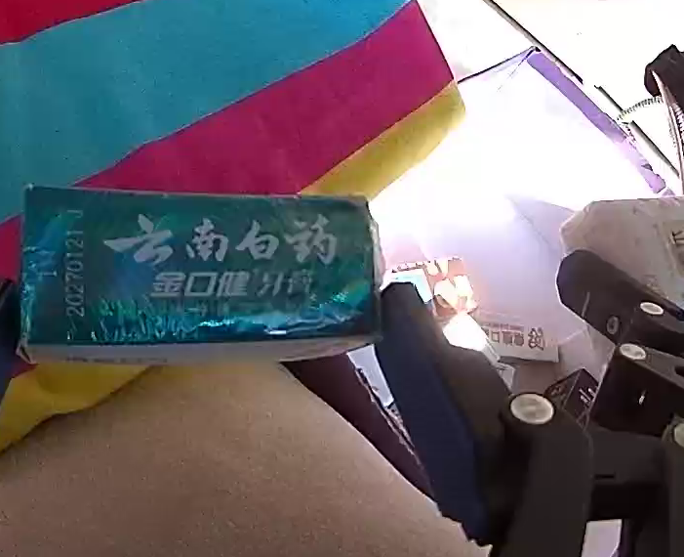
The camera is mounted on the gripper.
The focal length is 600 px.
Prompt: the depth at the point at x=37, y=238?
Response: Roughly 9.7 centimetres from the viewpoint.

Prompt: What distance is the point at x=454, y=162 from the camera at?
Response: Looks like 47.7 centimetres.

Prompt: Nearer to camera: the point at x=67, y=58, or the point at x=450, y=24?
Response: The closer one is the point at x=67, y=58.

